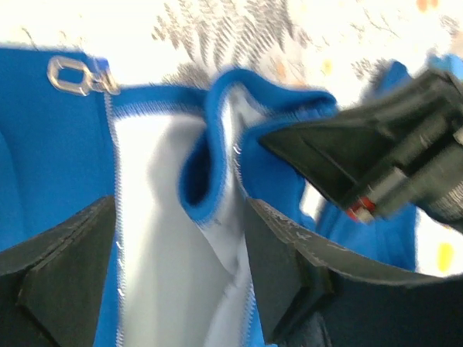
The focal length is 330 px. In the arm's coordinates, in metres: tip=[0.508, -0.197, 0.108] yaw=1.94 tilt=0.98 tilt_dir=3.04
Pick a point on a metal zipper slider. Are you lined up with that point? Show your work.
Metal zipper slider: at (75, 76)
Where the gripper would land if it went straight down: (107, 188)
Gap right in the picture: about -0.020 m
Gap up in the picture: about 0.072 m
Picture right, in the arm's axes = (cos(yaw), sin(yaw)) = (cos(1.94), sin(1.94)) = (-0.361, 0.933)
Picture up, in the arm's axes = (-sin(yaw), cos(yaw)) = (-0.933, -0.361)
Move = gap right * picture right + gap up * picture up = -0.020 * (-0.361, 0.933) + 0.072 * (-0.933, -0.361) = (-0.060, -0.045) m
Goal = tip + move = (0.508, -0.197) + (-0.060, -0.045) = (0.448, -0.242) m
Distance to move = sqrt((-0.060)^2 + (-0.045)^2) = 0.075 m
Lined up (within 0.02 m)? 0.075 >= 0.02, so no
